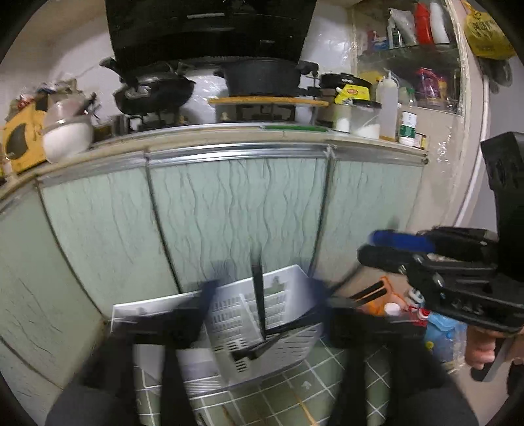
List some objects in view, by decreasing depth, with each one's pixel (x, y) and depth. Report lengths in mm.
1. black cooking pot: [327, 81], 703 mm
2. yellow seasoning bag: [349, 91], 644 mm
3. black cooking pot: [273, 77], 551 mm
4. wooden cutting board: [252, 100], 544 mm
5. white green bottle: [407, 128], 524 mm
6. clear plastic bottle: [387, 90], 481 mm
7. black cooking pot: [156, 91], 479 mm

